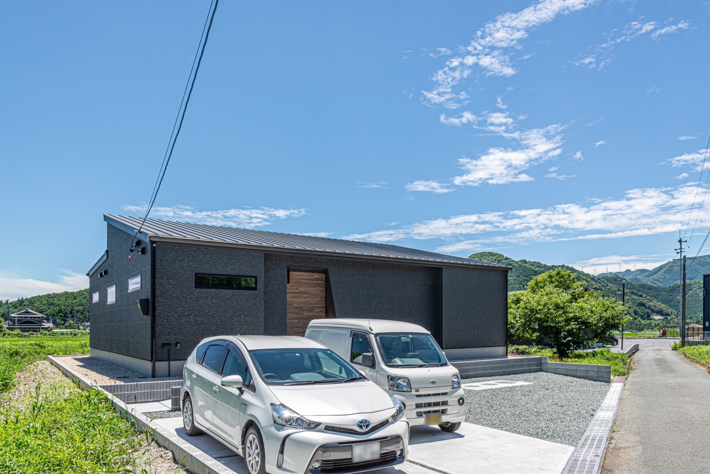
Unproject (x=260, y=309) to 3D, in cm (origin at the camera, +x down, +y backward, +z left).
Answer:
(205, -1436, 268)

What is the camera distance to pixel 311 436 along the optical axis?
487 centimetres

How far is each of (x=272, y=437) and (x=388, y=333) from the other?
363cm

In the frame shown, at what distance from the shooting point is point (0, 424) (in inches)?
310

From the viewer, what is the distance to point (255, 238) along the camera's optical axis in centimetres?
1642

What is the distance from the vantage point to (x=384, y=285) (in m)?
17.6

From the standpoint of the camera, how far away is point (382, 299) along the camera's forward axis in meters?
17.4

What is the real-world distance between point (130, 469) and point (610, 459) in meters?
5.96

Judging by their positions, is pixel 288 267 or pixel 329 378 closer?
pixel 329 378

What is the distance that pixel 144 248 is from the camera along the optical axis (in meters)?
13.3

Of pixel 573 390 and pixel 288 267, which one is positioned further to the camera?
pixel 288 267

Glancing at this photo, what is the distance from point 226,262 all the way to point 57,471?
27.2 ft

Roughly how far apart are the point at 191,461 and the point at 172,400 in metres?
3.81

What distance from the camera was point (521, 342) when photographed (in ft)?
95.5

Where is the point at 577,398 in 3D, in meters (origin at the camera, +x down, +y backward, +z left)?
(3.69, -11.56, -5.09)

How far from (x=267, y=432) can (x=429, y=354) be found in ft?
13.0

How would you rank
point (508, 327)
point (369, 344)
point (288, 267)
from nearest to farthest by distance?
1. point (369, 344)
2. point (288, 267)
3. point (508, 327)

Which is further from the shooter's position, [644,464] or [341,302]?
[341,302]

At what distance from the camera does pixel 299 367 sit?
6191mm

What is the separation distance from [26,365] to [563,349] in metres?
20.3

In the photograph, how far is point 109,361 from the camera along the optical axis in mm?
17922

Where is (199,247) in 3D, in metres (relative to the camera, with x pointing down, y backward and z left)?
(0.28, -13.45, 4.12)

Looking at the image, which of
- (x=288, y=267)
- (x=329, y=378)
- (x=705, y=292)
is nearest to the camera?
(x=329, y=378)
